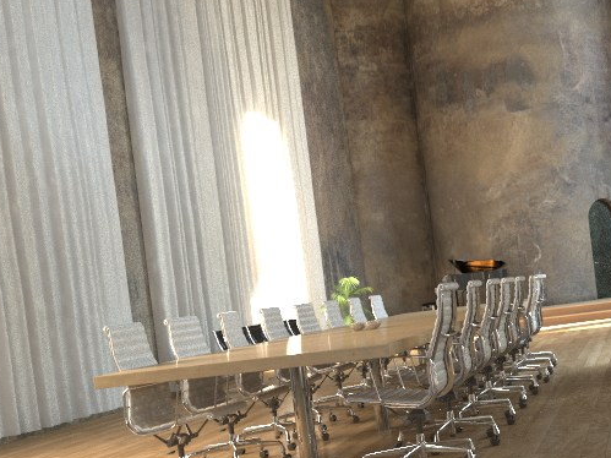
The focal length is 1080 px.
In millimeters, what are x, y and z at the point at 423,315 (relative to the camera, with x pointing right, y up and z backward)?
(1173, -860, -10651)

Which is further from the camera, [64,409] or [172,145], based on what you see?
[172,145]

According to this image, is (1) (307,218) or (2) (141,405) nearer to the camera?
(2) (141,405)

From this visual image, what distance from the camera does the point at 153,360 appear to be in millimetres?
6455

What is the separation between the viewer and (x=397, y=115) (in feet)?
86.9

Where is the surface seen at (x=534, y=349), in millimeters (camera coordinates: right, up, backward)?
(3203, -1681, -14807)

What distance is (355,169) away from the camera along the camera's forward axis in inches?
1019

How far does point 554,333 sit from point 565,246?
628cm

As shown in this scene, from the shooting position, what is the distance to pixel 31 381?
36.5 ft

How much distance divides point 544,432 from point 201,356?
222 centimetres

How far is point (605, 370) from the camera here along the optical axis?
1038 cm

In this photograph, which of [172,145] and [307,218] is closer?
[172,145]

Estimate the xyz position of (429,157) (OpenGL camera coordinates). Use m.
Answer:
(3.02, 1.72, -26.30)

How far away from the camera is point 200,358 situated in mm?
6485

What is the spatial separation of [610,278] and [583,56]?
16.7 ft

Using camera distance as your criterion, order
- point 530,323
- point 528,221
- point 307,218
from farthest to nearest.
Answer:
point 528,221 > point 307,218 > point 530,323

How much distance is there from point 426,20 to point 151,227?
13321 mm

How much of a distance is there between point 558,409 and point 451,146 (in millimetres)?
17990

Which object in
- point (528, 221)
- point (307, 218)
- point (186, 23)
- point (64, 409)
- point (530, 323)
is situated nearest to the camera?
point (530, 323)

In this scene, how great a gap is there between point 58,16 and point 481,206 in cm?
1388

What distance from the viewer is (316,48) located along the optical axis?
2430 cm

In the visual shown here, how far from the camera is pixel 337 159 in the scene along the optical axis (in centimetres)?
2469

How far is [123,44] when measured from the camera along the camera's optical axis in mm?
14754
